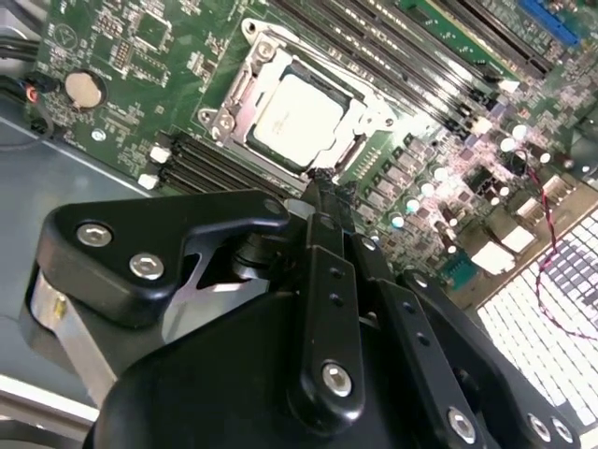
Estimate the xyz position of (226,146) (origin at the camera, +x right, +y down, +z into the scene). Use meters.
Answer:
(-0.044, -0.047, 0.229)

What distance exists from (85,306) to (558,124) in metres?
0.26

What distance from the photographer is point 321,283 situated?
8.6cm

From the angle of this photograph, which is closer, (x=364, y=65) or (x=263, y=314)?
(x=263, y=314)

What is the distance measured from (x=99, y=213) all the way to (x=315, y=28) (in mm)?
162

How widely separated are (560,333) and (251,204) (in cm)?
18.1

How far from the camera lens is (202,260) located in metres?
0.10

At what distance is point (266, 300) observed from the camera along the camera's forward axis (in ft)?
0.28

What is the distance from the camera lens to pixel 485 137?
223 mm

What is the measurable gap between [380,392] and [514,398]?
0.107 ft

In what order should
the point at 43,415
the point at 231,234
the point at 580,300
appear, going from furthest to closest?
the point at 580,300 → the point at 43,415 → the point at 231,234

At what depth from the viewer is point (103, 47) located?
204 mm

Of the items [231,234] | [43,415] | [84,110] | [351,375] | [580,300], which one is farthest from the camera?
[84,110]

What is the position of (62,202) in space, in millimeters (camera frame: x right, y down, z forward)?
(-126, -11, 197)

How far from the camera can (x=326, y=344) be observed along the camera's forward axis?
6.8cm

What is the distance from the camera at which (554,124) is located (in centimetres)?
21.8

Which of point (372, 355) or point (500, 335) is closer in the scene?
point (372, 355)

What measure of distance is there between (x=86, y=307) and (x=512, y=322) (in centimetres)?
22.7

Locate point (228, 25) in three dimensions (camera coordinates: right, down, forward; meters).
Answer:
(-0.037, -0.105, 0.197)

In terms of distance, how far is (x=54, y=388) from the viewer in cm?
12.1

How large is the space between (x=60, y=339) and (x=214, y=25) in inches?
7.01

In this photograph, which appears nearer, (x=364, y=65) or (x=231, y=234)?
(x=231, y=234)

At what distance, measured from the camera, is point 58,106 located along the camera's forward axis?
0.724 ft
